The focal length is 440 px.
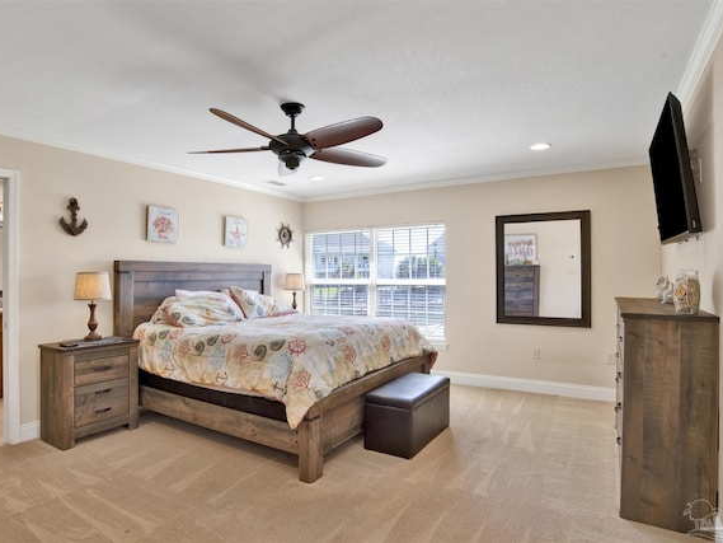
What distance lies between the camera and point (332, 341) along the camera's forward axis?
3.12 m

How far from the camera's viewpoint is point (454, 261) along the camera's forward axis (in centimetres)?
533

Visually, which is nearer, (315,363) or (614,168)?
(315,363)

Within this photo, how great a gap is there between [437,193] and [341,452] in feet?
11.0

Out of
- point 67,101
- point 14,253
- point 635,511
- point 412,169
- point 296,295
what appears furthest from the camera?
point 296,295

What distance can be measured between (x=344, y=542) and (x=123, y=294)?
3.05m

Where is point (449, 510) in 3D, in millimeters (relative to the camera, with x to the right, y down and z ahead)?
(477, 1307, 2417)

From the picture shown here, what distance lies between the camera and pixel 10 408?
10.9ft

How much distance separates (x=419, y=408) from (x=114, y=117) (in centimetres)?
305

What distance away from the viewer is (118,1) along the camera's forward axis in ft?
5.87

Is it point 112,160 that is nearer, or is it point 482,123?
point 482,123

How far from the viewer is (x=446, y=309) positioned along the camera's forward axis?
5375mm

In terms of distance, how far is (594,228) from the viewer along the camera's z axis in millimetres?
4589

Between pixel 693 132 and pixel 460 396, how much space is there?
10.1 ft

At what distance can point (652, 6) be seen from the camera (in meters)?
1.91

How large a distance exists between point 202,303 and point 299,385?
74.0 inches

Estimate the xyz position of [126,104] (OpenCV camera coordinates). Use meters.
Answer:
(-1.58, -1.11, 2.89)

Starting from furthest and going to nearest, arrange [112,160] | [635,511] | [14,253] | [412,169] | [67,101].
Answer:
[412,169], [112,160], [14,253], [67,101], [635,511]

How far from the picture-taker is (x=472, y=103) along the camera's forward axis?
9.67 feet

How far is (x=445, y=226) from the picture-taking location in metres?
5.39

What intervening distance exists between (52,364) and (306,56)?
9.69 ft

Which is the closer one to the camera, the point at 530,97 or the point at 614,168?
the point at 530,97

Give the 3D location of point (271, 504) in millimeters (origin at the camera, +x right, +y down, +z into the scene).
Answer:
(-512, 1315, 2466)
